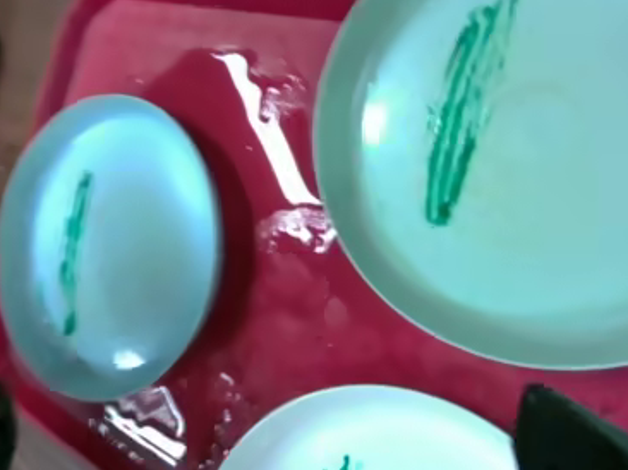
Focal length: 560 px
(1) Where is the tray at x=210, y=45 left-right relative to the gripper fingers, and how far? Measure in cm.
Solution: left 3.4 centimeters
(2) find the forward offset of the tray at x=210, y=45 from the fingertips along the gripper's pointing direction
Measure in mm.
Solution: 268 millimeters
